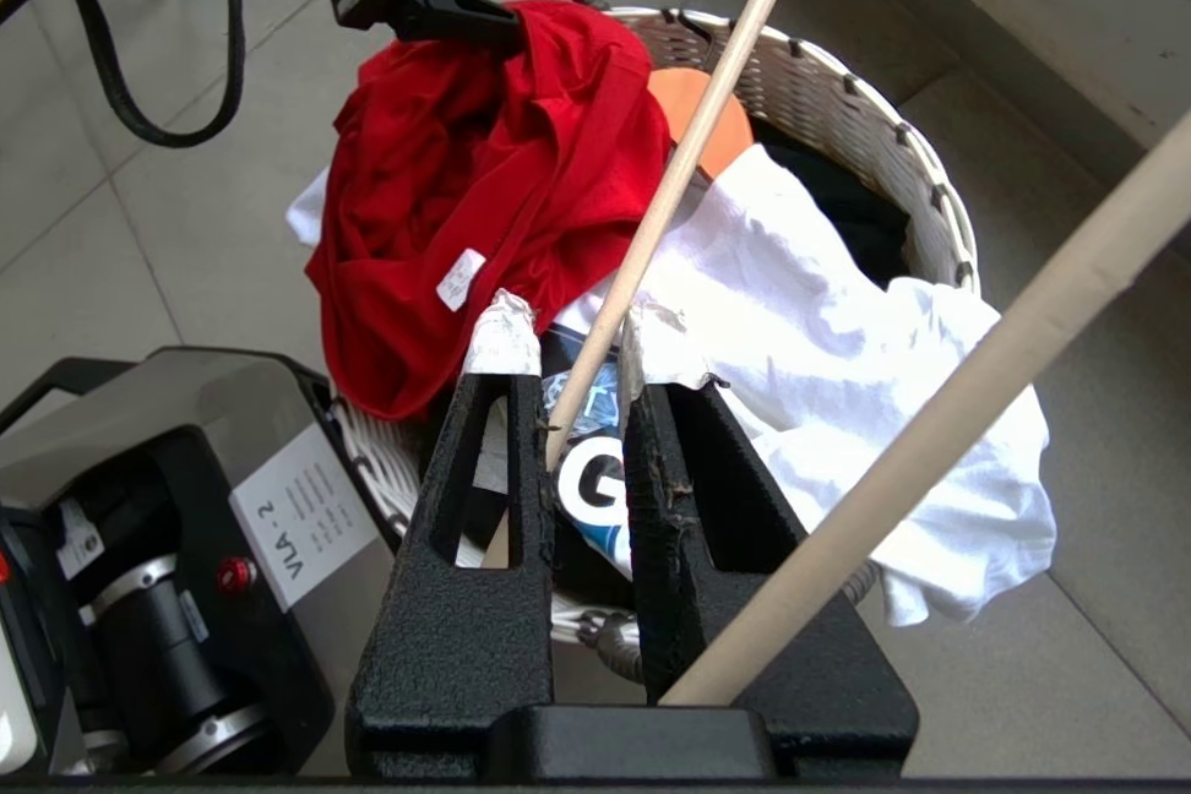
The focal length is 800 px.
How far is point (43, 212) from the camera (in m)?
1.13
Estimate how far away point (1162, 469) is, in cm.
60.0
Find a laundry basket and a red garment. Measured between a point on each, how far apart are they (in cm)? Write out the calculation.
Laundry basket: pixel (805, 93), depth: about 44.3 cm
Red garment: pixel (500, 155), depth: about 39.6 cm
Offset in the image plane: about 17.5 cm
Depth offset = 44.3 - 39.6 = 4.7 cm
Straight-line distance = sqrt(offset in the image plane^2 + depth offset^2) = sqrt(17.5^2 + 4.7^2) = 18.1 cm
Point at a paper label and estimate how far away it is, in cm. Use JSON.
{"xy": [304, 520], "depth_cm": 57.0}
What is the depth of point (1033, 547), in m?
0.36
